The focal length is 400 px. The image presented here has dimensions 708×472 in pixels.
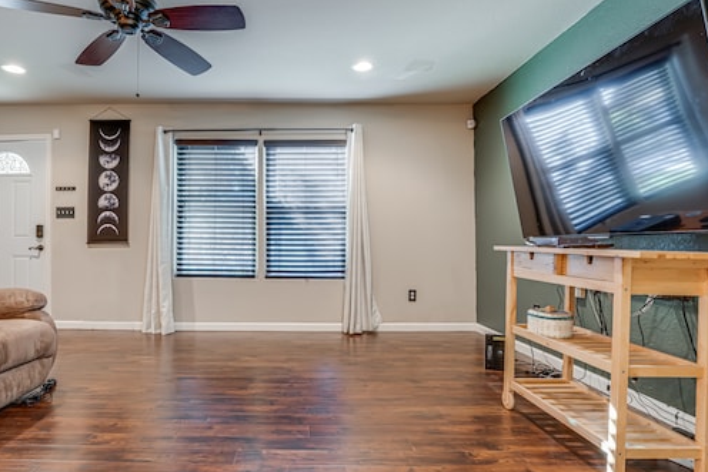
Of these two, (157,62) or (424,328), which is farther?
(424,328)

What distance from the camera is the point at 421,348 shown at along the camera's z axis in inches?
144

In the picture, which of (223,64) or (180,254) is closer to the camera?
(223,64)

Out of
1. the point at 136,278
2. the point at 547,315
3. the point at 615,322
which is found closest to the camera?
the point at 615,322

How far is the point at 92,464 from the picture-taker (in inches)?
61.1

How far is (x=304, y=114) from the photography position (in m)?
4.32

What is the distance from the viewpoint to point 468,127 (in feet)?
14.7

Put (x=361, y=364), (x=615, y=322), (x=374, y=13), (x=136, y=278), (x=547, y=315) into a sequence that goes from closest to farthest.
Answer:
(x=615, y=322), (x=547, y=315), (x=374, y=13), (x=361, y=364), (x=136, y=278)

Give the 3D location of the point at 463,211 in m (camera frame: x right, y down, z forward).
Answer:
(1.15, -0.26, 4.49)

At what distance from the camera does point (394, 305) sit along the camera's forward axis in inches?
172

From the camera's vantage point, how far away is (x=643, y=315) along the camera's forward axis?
2375mm

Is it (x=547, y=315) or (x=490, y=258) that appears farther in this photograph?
(x=490, y=258)

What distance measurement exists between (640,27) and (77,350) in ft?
15.0

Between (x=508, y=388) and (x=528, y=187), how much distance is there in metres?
1.28

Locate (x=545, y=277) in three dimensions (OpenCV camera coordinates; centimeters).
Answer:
(93, 21, 209)

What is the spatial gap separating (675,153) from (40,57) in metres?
4.17

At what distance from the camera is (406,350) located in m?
3.61

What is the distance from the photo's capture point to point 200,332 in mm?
4063

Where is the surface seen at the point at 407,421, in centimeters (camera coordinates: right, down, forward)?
(27, 97, 212)

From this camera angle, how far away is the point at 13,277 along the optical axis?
402cm

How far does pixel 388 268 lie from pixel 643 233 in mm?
2622

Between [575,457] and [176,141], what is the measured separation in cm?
423

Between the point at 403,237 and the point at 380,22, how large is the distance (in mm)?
2226
